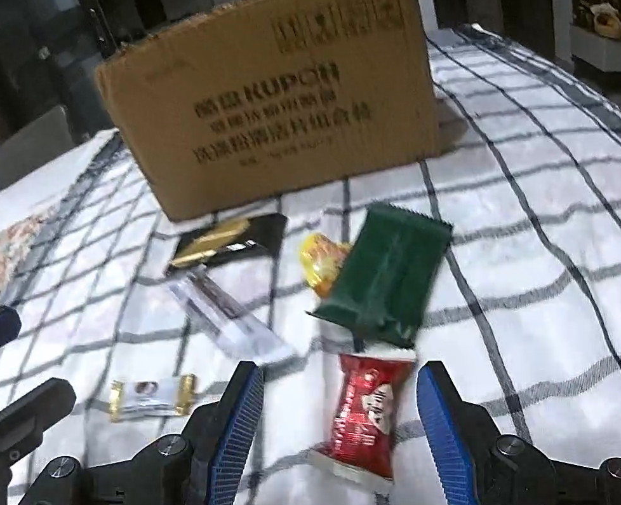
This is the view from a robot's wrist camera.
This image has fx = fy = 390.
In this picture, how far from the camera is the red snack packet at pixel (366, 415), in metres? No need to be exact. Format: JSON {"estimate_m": 0.14}
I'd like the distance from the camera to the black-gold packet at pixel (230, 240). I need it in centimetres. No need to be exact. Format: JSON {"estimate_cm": 27}
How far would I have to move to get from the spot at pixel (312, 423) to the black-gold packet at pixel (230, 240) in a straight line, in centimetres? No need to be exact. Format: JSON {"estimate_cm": 15}
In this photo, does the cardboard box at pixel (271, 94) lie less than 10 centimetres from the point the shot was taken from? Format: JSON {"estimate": false}
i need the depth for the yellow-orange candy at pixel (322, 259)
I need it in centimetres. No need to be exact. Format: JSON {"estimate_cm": 21}
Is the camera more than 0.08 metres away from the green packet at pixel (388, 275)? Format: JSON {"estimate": true}
